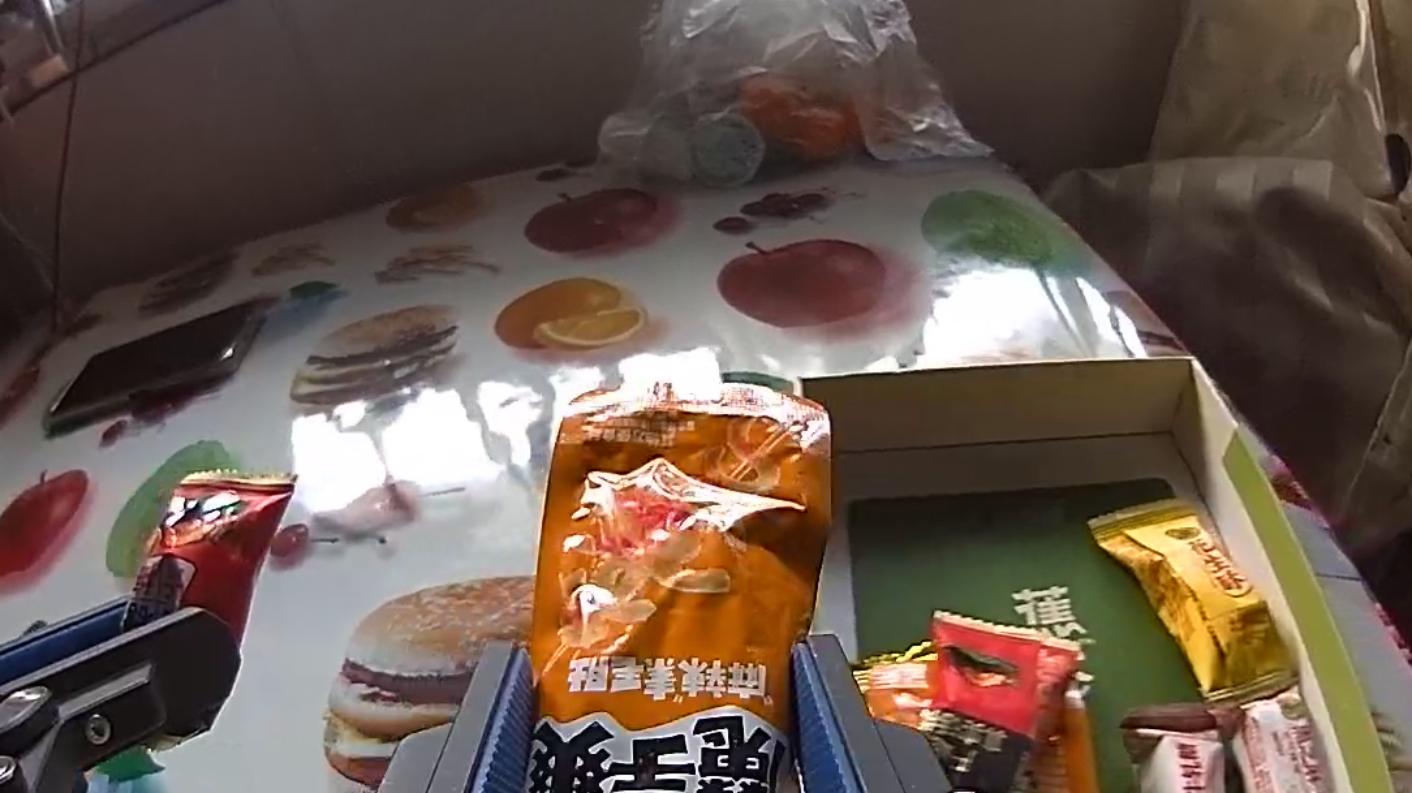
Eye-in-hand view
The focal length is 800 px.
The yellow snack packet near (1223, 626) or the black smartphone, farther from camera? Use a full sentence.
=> Of the yellow snack packet near (1223, 626) and the black smartphone, the more distant from the viewpoint is the black smartphone.
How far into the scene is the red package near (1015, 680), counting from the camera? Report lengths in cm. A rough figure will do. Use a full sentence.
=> The camera is separated from the red package near (1015, 680) by 17 centimetres.
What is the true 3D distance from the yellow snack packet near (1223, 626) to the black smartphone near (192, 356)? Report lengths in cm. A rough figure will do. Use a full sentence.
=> The 3D distance between the yellow snack packet near (1223, 626) and the black smartphone near (192, 356) comes to 51 centimetres.
